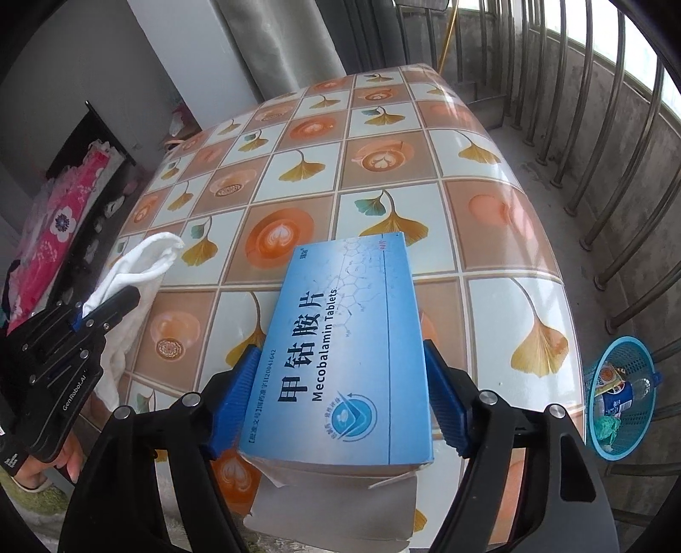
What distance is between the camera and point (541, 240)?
0.542 feet

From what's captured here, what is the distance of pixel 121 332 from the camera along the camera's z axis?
161 millimetres

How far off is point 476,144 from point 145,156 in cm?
237.5

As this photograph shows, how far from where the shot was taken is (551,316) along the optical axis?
13.2cm

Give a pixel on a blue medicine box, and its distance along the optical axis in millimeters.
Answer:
(345,340), 106 millimeters

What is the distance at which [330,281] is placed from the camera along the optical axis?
0.135 metres

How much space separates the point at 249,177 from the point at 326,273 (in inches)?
8.83

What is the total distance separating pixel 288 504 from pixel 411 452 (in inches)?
4.65

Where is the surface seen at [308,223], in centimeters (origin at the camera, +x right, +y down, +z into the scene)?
(-2.6, -5.3, 22.8)

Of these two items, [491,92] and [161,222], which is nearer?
[161,222]

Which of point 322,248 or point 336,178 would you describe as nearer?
point 322,248

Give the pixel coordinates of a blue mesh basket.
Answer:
(622, 396)

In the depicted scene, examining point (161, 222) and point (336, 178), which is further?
point (161, 222)

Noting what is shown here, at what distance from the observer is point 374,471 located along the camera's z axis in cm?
6.9

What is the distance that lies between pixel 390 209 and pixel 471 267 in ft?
0.279

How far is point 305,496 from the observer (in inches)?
4.81

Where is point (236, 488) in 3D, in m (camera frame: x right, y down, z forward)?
(-0.071, 0.144, 0.130)

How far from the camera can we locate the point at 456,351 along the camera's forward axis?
5.63 inches

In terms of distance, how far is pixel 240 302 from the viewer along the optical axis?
20.4 centimetres
